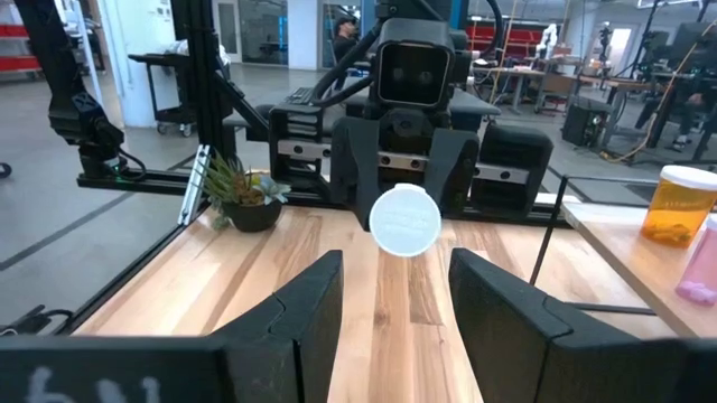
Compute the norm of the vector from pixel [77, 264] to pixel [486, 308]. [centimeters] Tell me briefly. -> Measured in 3D, the distance from pixel [77, 264] to pixel [486, 308] is 223.7 centimeters.
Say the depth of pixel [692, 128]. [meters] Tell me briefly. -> The camera is separated from pixel [692, 128] by 3.681 meters.
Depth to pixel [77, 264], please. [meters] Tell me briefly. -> The distance from the camera to pixel [77, 264] is 1.771 meters.
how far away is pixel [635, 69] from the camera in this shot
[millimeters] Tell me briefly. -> Pixel [635, 69] has a depth from the camera of 3903 millimeters.
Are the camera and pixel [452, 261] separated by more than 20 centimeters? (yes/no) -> No
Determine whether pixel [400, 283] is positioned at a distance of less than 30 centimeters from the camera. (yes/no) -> No
